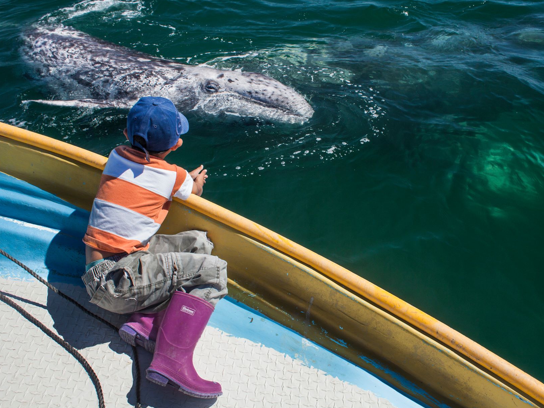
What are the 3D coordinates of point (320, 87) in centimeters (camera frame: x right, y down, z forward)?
(94, -225, 786)

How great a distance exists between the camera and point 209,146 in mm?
6234

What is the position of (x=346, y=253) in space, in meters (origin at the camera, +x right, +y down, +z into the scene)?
(0.84, 0.56, 4.58)

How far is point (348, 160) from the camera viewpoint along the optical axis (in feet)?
19.4

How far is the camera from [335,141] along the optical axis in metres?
6.30

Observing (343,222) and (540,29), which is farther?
(540,29)

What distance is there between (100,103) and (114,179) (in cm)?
469

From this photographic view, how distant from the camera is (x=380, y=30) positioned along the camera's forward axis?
10.2 metres

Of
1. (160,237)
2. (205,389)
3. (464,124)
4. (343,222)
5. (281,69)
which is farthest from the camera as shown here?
(281,69)

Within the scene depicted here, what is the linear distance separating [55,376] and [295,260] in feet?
6.09

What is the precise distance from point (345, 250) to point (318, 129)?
2.64 meters

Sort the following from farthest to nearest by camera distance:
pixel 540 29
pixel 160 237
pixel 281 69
pixel 540 29
pixel 281 69
pixel 160 237

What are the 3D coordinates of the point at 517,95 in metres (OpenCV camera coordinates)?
(4.59, -2.03, 7.51)

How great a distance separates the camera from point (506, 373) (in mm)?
2661

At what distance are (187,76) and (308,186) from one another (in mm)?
3436

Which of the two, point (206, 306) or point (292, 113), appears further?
point (292, 113)

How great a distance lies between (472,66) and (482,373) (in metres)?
7.68

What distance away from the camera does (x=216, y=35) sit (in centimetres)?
944

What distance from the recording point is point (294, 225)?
4905 mm

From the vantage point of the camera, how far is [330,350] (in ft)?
10.8

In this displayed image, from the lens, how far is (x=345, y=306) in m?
3.08

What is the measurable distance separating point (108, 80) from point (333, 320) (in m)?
5.99

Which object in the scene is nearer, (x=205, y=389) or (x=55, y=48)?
(x=205, y=389)
